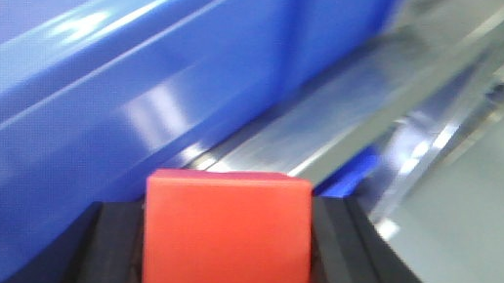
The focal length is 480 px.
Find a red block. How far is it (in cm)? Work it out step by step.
Pixel: (227, 246)
Edges: (143, 259), (308, 264)
Span in pixels = √((308 - 143)² + (264 - 259)²) = 165 px
Physical span ≈ 3.4 cm
Depth = focal length · physical span / span in pixels = 480 · 3.4 / 165 = 9.9 cm
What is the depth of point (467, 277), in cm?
116.9
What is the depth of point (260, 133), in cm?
30.4
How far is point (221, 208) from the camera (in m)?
0.10
